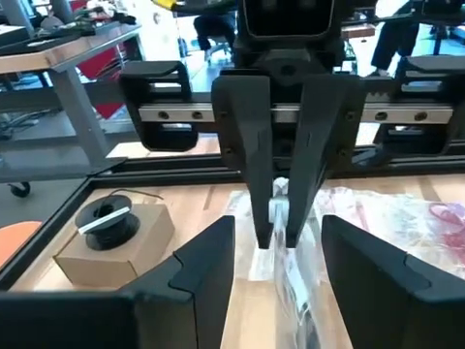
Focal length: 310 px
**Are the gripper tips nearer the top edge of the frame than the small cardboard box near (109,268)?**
yes

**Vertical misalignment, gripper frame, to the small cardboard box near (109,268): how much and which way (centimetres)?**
down by 17.1 cm

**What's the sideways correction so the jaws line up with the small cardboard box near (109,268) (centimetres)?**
left by 18.0 cm

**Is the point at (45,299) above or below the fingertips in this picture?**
below

